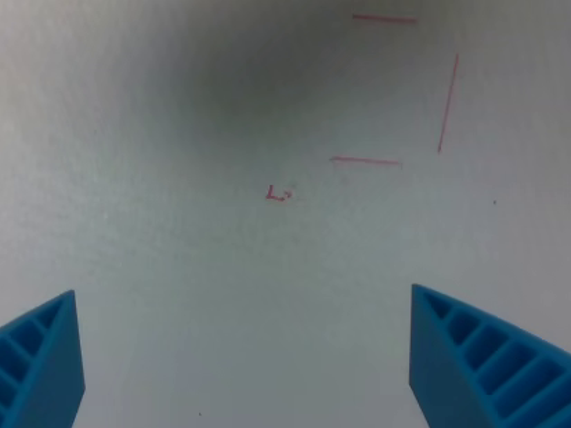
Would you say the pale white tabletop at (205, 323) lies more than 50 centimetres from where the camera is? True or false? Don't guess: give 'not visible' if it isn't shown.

False.

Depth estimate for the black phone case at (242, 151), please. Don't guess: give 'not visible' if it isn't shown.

not visible

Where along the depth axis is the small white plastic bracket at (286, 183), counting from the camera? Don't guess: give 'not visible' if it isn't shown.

not visible

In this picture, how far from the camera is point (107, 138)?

38.9 centimetres.

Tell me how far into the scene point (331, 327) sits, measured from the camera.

43.4 centimetres.

